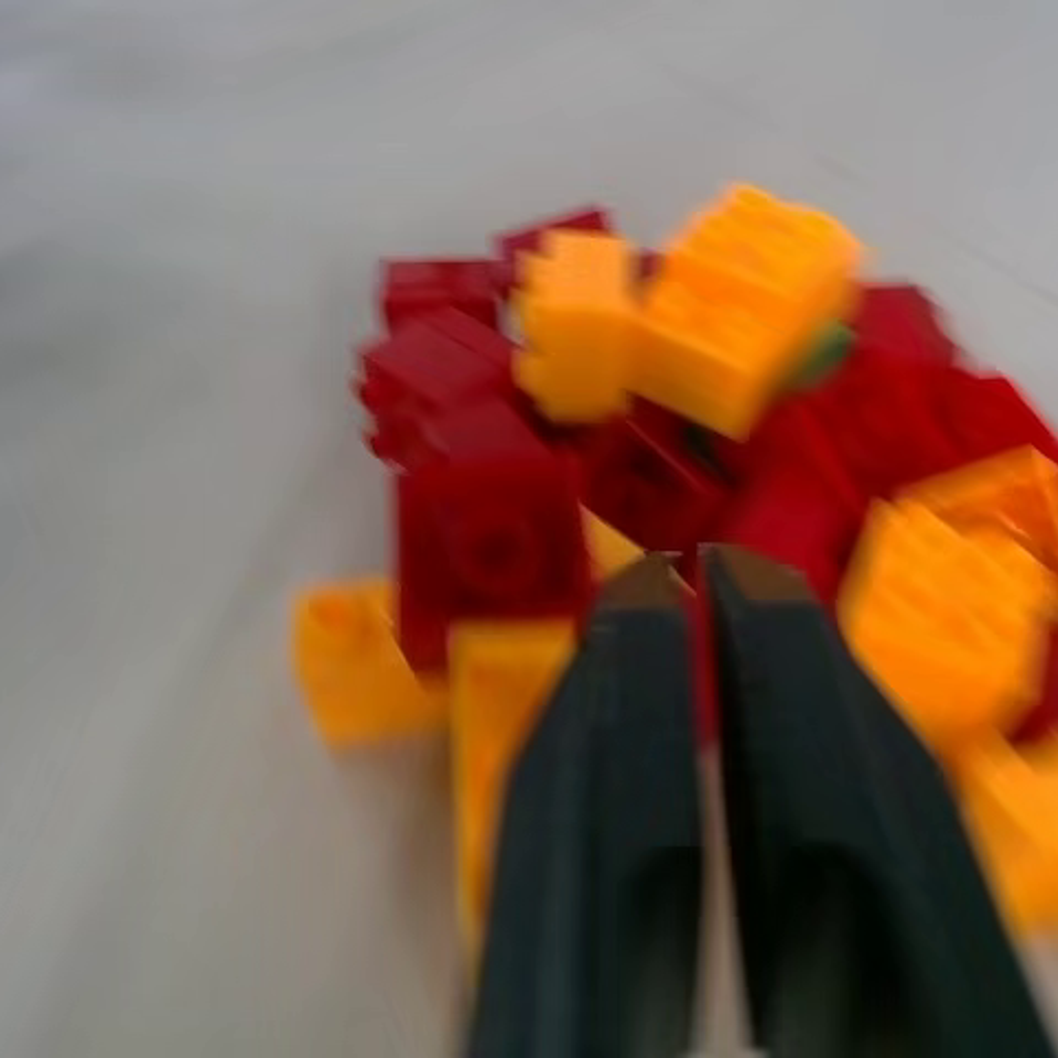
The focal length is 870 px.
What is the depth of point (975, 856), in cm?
6.2
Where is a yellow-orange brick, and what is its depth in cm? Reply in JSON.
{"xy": [364, 695], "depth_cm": 15.2}
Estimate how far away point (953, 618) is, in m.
0.146
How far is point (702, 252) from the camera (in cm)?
18.1
